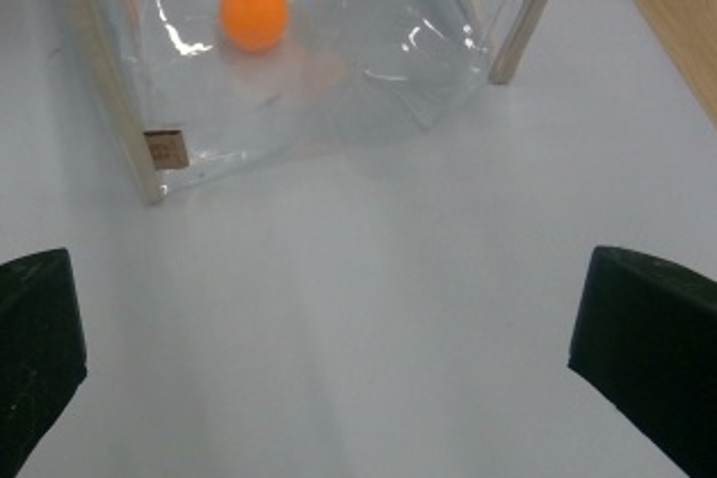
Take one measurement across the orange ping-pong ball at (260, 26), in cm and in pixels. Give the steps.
True size ≈ 4.1 cm
Edge pixels: (222, 26), (286, 26)
Size in pixels = 286 - 222 = 64 px
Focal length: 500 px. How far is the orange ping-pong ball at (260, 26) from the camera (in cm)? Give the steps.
Distance from the camera = focal length * true size / size in pixels = 500 * 4.1 / 64 = 32.0 cm
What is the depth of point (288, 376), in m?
0.255
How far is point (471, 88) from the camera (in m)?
0.303
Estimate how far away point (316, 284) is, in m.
0.269
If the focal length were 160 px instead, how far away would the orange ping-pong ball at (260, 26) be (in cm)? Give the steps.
Distance from the camera = focal length * true size / size in pixels = 160 * 4.1 / 64 = 10.2 cm
